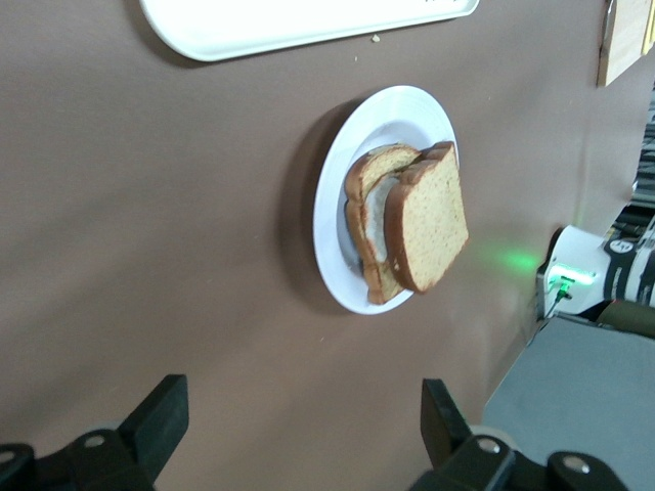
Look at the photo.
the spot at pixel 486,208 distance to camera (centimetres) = 59.9
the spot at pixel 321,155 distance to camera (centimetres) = 34.9
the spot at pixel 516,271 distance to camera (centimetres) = 75.0
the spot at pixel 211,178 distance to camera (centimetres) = 28.3
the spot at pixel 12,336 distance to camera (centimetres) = 22.3
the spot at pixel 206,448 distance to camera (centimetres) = 33.8
